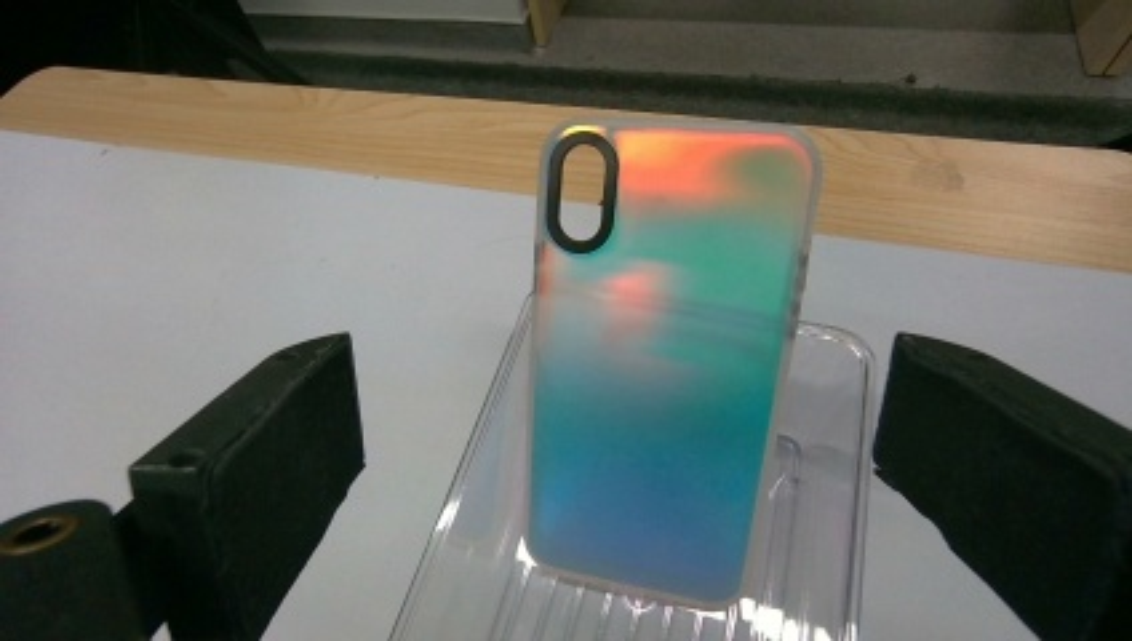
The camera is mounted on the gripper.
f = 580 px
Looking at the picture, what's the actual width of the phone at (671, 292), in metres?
Approximately 0.07 m

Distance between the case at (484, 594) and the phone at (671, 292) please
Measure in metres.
Approximately 0.13 m

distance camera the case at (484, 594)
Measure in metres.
Approximately 0.20 m

